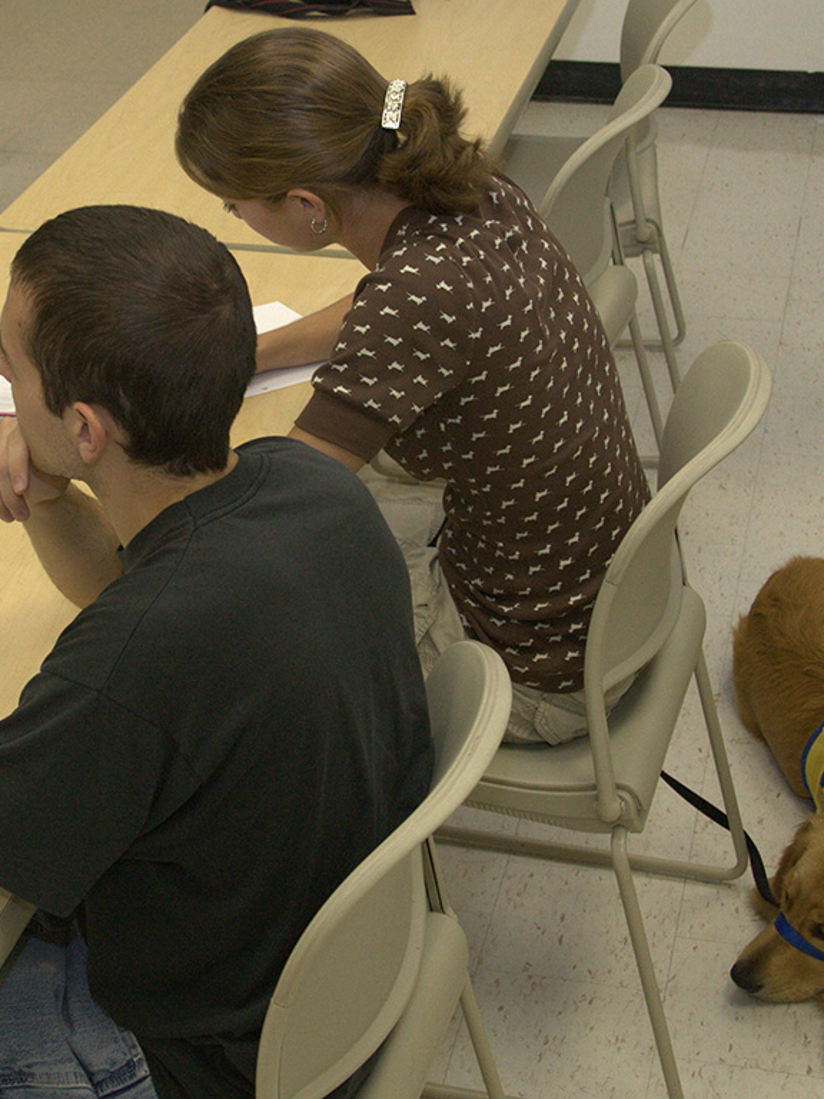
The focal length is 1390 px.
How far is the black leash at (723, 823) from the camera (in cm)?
195.4
